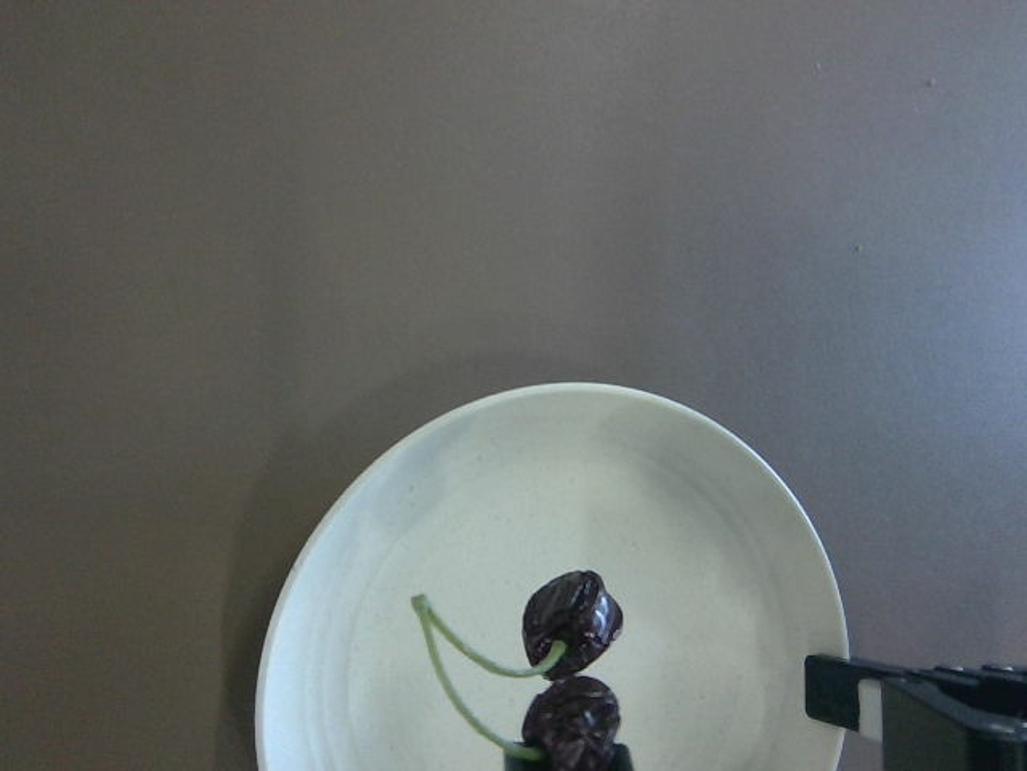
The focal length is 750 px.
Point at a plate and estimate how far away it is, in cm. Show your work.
Location: (536, 482)
Endpoints: (289, 577), (833, 577)
Size in the image = 833 - 289 = 544 px
True size ≈ 19.1 cm
Distance = focal length × true size / size in the image = 750 × 19.1 / 544 = 26.3 cm
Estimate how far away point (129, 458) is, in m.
0.241
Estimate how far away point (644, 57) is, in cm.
30.2
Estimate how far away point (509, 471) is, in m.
0.272
